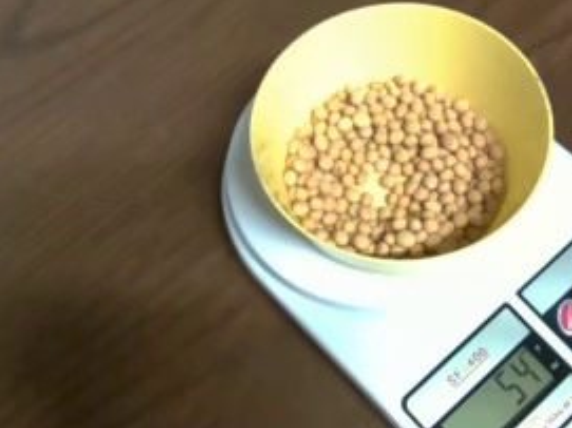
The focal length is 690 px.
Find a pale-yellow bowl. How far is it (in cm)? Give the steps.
Position in the image: (418, 41)
Edges: (294, 42), (504, 222)
Span in the image = √((504 - 294)² + (222 - 42)²) = 277 px
Real span ≈ 11.9 cm
Depth = focal length · real span / span in the image = 690 · 11.9 / 277 = 29.6 cm
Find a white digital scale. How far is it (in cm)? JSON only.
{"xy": [492, 353], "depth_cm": 30.1}
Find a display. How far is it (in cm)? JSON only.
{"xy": [503, 397], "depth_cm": 29.7}
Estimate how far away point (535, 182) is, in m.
0.262
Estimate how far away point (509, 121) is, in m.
0.294
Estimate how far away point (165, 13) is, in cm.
41.1
